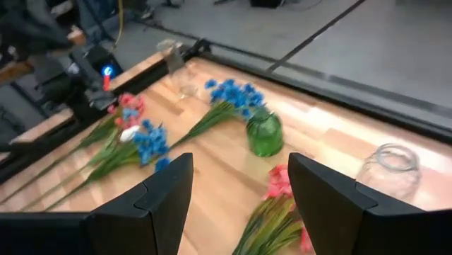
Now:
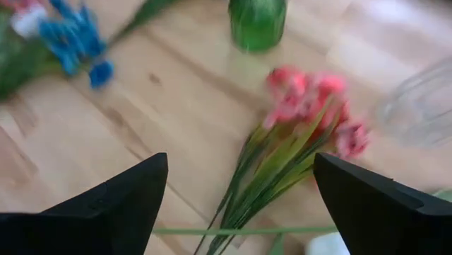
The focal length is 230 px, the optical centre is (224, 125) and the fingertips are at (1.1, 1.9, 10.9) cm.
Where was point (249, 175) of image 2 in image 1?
[251, 239]
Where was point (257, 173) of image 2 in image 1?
[256, 236]
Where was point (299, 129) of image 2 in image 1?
[285, 204]
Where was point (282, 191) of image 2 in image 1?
[273, 252]
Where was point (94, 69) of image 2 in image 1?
[158, 162]
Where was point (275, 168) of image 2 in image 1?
[268, 231]
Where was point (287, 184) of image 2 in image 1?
[277, 246]
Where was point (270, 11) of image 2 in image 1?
[269, 131]
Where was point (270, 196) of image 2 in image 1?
[264, 254]
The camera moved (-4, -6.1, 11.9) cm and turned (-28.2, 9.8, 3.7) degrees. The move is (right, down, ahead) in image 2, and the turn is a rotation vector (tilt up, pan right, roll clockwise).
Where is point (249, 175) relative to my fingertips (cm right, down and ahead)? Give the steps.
In image 1: (251, 239)
Lens distortion: small
With the camera's turn undone = (251, 239) rotated by (28.2, -9.8, -3.7) degrees = (213, 117)
Shift in y = 117 − 175 = -58 px
Pixels from centre = 117 − 125 = -8 px
Depth = (focal length × move down − pixels from centre × move ahead) / shift = (230 × (-6.1) − (-8) × 11.9) / (-58) = (-1403 − (-95.2)) / (-58) = -1307.8 / (-58) = 22.5 cm
Right of the camera = (x − centre x) × depth / focal length = (249 − 224) × 22.5 / 230 = 2.4 cm
Down from the camera = (y − centre y) × depth / focal length = (175 − 125) × 22.5 / 230 = 4.9 cm
Offset = (right, down, depth) − fingertips = (2.4, 4.9, 22.5) − (1.1, 1.9, 10.9) = (1.3, 3.0, 11.6) cm
Would the fingertips close on that exact spot? no
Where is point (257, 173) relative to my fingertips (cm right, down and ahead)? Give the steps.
In image 1: (256, 236)
Lens distortion: small
With the camera's turn undone = (256, 236) rotated by (28.2, -9.8, -3.7) degrees = (217, 114)
Shift in y = 114 − 173 = -59 px
Pixels from centre = 114 − 125 = -11 px
Depth = (focal length × move down − pixels from centre × move ahead) / shift = (230 × (-6.1) − (-11) × 11.9) / (-59) = (-1403 − (-130.9)) / (-59) = -1272.1 / (-59) = 21.6 cm
Right of the camera = (x − centre x) × depth / focal length = (257 − 224) × 21.6 / 230 = 3.1 cm
Down from the camera = (y − centre y) × depth / focal length = (173 − 125) × 21.6 / 230 = 4.5 cm
Offset = (right, down, depth) − fingertips = (3.1, 4.5, 21.6) − (1.1, 1.9, 10.9) = (2.0, 2.6, 10.7) cm
Would the fingertips close on that exact spot? no
